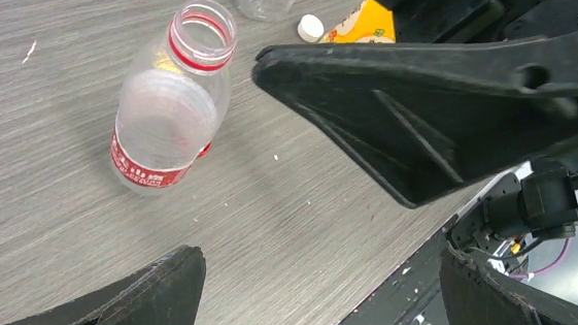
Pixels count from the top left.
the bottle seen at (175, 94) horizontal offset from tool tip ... 8 centimetres left
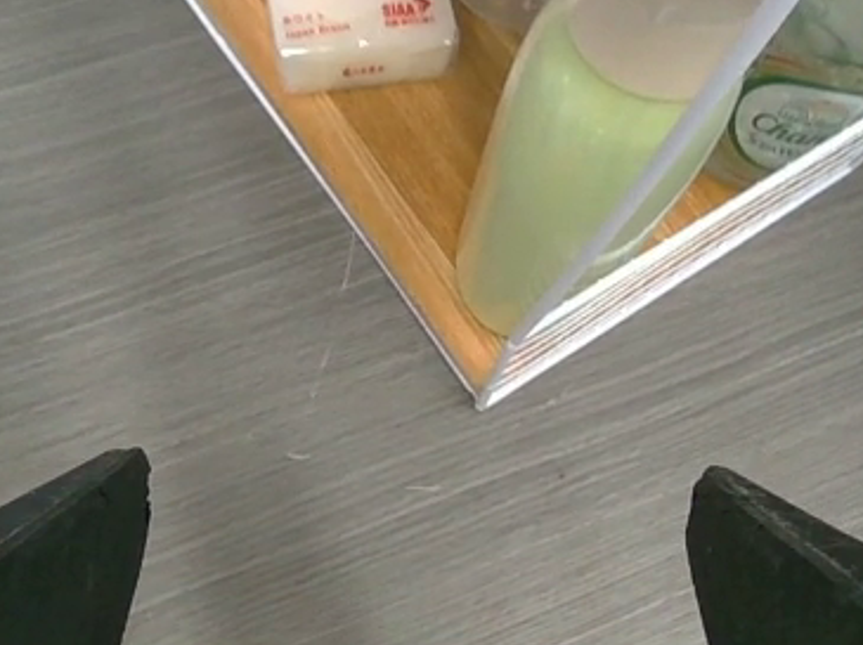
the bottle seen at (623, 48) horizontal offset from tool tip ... 5 centimetres right
